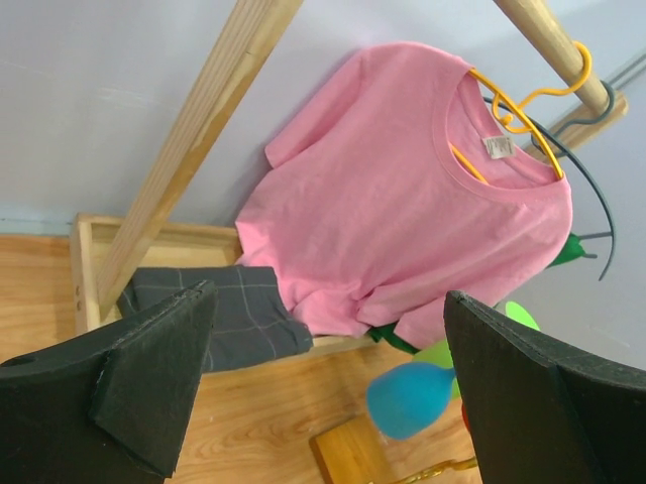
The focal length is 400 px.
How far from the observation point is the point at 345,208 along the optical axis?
24.90 inches

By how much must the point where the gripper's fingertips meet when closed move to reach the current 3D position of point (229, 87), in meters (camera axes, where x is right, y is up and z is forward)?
(-0.072, 0.135, 0.138)

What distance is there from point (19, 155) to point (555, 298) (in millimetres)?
1018

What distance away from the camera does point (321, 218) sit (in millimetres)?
660

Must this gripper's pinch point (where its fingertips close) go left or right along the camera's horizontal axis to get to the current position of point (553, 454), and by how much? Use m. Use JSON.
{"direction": "right", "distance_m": 0.044}

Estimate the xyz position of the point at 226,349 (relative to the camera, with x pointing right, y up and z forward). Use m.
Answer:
(-0.137, -0.139, 0.525)

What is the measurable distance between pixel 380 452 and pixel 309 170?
1.560ft

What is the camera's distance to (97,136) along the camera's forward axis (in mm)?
481

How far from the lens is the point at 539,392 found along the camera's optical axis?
8.1 centimetres

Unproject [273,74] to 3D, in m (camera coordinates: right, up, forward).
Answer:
(-0.073, 0.222, 0.508)

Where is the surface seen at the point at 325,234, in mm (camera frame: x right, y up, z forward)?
(-6, 19, 674)

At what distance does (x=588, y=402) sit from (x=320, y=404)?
643mm

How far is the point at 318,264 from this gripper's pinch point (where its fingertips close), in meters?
0.576

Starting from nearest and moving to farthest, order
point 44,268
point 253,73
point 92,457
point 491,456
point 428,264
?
point 92,457 < point 491,456 < point 253,73 < point 44,268 < point 428,264

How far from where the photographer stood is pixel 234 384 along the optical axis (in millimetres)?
586

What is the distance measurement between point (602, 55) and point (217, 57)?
2.609 feet

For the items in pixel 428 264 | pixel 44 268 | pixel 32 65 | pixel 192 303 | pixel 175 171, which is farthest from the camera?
pixel 428 264

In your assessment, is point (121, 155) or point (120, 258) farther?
point (121, 155)

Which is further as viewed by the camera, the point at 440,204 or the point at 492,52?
the point at 492,52

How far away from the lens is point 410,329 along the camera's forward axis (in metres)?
0.636

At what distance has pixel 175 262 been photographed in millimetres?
635

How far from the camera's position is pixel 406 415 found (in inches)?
18.33

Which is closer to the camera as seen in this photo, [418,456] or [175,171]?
[175,171]

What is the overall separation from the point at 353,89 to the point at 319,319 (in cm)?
37.9

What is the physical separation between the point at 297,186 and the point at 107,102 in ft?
0.936

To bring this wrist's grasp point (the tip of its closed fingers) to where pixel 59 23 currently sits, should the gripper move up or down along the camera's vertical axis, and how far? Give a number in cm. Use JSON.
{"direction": "up", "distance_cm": 22.8}

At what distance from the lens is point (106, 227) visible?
555 mm
